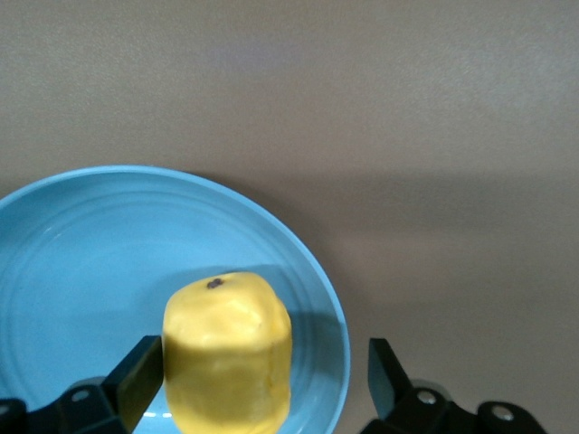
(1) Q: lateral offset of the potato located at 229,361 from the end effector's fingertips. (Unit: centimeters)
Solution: 1.5 cm to the left
